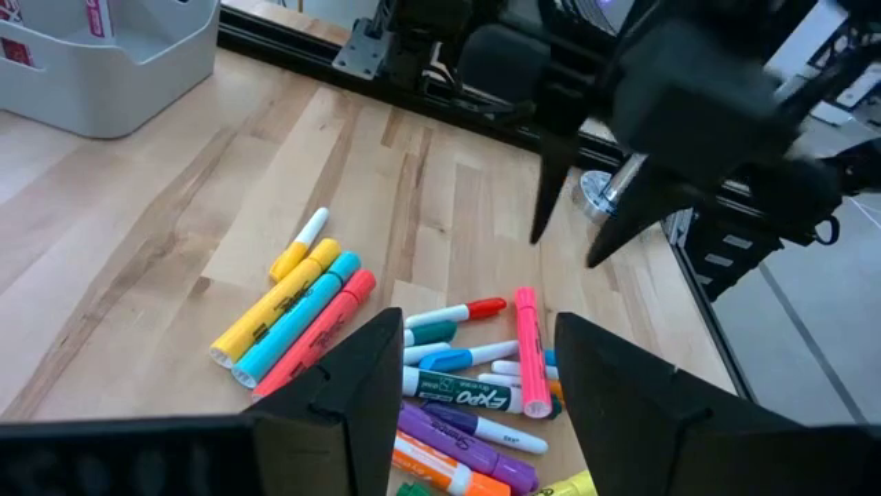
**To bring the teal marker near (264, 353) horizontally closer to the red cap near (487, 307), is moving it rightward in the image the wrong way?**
no

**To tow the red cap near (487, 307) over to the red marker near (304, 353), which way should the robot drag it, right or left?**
left

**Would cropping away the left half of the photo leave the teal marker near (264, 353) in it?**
no

